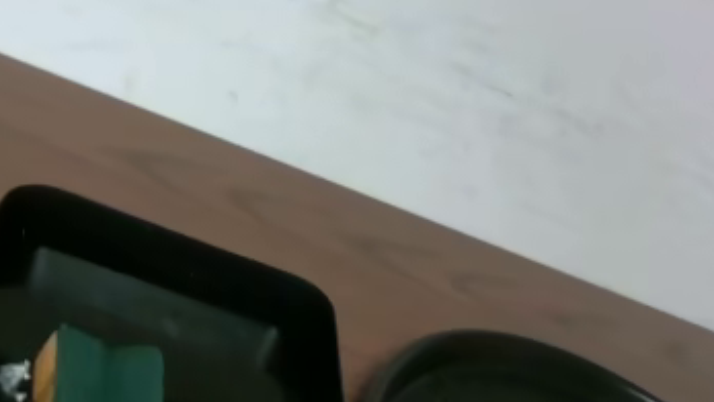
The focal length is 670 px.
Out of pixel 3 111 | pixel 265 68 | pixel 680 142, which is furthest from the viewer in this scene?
pixel 680 142

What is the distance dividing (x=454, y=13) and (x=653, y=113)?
212mm

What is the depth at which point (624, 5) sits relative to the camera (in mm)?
601

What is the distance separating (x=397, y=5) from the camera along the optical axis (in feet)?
1.89

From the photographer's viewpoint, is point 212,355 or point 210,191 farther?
point 210,191

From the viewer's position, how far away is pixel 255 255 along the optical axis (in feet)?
1.53

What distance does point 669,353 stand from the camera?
671 mm

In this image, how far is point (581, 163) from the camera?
667mm

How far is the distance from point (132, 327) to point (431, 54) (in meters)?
0.37

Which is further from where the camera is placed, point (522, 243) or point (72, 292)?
point (522, 243)

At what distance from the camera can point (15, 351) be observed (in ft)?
0.95

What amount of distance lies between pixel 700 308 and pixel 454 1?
446 millimetres

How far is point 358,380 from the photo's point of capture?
1.327ft

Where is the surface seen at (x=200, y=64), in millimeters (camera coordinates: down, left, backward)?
(-119, 138, -577)

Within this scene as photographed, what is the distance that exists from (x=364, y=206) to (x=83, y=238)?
12.55 inches

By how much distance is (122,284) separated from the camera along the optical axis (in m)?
0.37

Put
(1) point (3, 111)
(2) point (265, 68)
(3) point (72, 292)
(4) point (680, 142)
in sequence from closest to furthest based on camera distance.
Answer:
1. (3) point (72, 292)
2. (1) point (3, 111)
3. (2) point (265, 68)
4. (4) point (680, 142)

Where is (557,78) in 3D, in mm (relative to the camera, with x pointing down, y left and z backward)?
(-106, -171, -624)

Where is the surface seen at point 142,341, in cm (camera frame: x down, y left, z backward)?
(7.4, 11.4, -33.7)

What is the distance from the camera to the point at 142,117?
567mm

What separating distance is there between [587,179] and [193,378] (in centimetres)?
46.9

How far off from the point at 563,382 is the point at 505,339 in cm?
6.0

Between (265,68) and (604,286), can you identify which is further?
(604,286)
